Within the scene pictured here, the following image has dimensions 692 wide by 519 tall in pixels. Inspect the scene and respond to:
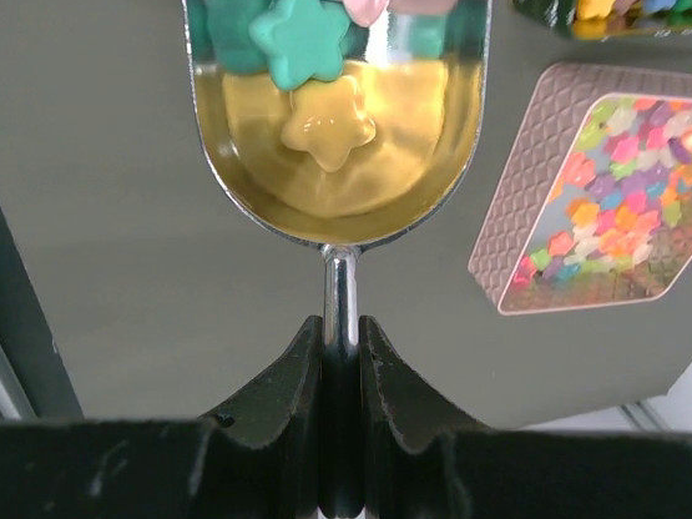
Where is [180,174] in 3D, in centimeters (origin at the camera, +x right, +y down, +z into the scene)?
(-9.4, -4.9, 27.9)

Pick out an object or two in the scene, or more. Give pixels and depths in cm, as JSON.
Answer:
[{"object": "metal scoop", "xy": [333, 194], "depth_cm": 12.3}, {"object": "pink tin", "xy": [506, 222], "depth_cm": 34.0}]

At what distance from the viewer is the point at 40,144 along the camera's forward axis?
0.817ft

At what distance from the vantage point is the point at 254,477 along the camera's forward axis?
4.6 cm

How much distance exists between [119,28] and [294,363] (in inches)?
7.92

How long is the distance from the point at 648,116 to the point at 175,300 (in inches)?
13.87

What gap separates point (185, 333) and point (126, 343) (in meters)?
0.040

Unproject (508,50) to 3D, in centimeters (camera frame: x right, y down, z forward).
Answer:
(9.5, -12.3, 28.3)

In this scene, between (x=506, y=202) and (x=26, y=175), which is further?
(x=506, y=202)

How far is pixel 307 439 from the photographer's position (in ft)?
0.266

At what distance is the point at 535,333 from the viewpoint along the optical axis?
483 millimetres

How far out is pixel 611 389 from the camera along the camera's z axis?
61.8 centimetres

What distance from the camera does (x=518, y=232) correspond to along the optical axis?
0.327m

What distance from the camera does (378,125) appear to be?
12.2 cm

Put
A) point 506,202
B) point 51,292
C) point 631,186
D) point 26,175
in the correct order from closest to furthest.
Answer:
point 26,175 → point 51,292 → point 506,202 → point 631,186

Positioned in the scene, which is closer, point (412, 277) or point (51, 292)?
point (51, 292)

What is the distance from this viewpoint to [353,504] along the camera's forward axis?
10.0 cm

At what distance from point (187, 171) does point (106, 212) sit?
5.3 centimetres
